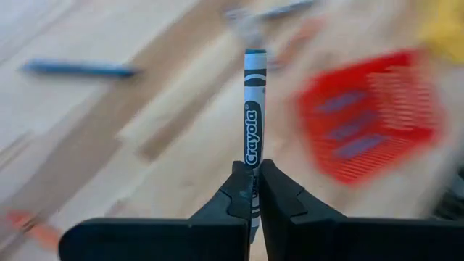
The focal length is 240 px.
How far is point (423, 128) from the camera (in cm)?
27.6
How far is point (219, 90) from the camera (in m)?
0.253
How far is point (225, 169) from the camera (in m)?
0.251
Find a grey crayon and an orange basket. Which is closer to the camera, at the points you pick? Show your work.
Grey crayon: pixel (255, 64), depth: about 9.2 cm
Orange basket: pixel (370, 115), depth: about 30.2 cm
Comparison: 9.2 < 30.2
Closer to the camera: grey crayon
